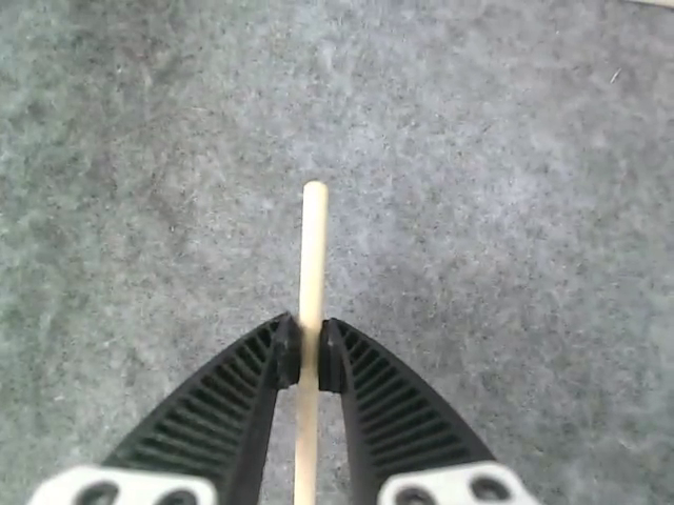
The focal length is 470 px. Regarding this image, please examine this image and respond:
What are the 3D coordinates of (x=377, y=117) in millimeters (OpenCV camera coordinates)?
(11, -49, 172)

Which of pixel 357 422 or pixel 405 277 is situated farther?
pixel 405 277

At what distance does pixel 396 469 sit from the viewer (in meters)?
0.08

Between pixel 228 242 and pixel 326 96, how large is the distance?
6.5 centimetres

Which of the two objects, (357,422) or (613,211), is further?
(613,211)

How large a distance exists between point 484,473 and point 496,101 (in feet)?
0.44

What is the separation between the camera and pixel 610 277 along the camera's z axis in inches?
6.26

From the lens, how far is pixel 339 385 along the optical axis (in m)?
0.12

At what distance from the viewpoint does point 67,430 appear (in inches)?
6.42

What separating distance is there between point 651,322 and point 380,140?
109 millimetres

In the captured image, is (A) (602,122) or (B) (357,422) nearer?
(B) (357,422)

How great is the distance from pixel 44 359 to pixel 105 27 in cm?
12.6

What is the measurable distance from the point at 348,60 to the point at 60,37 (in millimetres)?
113

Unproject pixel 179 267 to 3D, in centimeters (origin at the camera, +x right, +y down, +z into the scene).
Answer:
(-5.9, 0.5, 16.9)

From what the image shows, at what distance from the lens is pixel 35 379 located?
166mm

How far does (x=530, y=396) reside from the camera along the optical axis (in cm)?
15.6

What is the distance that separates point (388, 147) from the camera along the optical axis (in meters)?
0.17

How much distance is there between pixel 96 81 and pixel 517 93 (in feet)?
0.51

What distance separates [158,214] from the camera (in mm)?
172

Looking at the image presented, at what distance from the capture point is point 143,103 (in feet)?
0.58

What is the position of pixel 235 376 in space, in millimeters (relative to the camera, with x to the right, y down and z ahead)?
(-24, 26, 102)
